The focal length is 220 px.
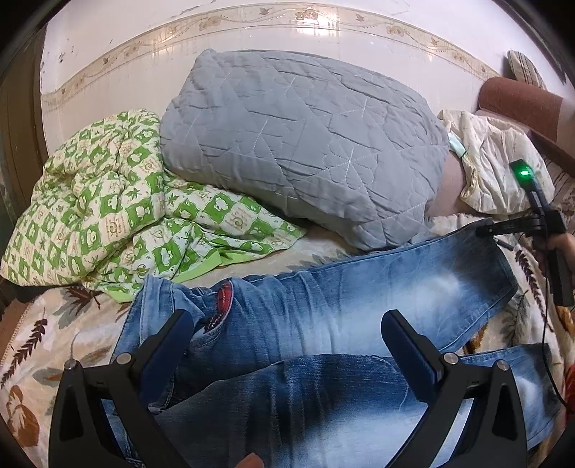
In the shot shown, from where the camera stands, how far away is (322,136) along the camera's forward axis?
11.63 inches

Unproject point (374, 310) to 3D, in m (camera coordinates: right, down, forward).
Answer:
(0.110, 0.079, 0.253)

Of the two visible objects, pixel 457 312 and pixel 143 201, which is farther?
pixel 143 201

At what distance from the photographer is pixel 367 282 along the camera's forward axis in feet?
0.914

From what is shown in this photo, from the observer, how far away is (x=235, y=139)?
11.95 inches

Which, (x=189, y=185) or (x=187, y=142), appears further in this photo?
(x=189, y=185)

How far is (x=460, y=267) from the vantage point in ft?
0.928

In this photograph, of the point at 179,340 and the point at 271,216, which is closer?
the point at 179,340

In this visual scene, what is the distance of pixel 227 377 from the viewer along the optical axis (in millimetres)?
179

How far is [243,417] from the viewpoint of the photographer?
0.113m

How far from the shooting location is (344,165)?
289mm

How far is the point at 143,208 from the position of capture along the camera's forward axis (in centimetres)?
27.4

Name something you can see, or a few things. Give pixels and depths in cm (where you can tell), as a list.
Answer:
- green checked quilt [108, 205]: 24.5 cm
- grey quilted pillow [298, 140]: 29.5 cm
- leaf-patterned blanket [47, 346]

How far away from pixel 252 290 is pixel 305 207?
0.484ft

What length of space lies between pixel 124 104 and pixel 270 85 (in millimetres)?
614

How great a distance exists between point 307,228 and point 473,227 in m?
0.360

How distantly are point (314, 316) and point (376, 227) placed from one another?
0.520 feet

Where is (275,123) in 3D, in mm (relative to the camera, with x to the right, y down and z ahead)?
(-16, -191, 301)
